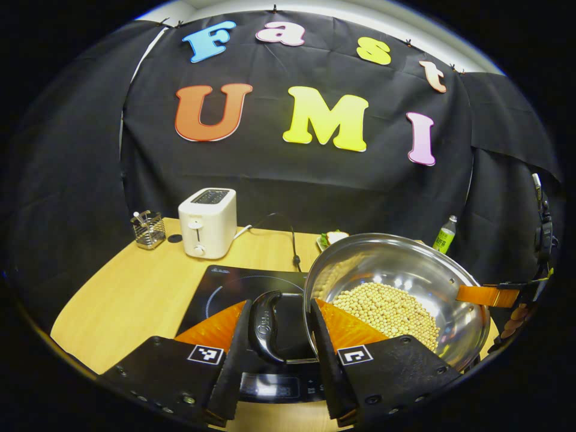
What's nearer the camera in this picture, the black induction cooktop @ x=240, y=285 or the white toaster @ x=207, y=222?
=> the black induction cooktop
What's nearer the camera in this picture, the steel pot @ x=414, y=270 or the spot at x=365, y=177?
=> the steel pot @ x=414, y=270
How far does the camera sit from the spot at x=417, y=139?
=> ~661 millimetres
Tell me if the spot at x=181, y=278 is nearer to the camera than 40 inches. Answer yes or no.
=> yes
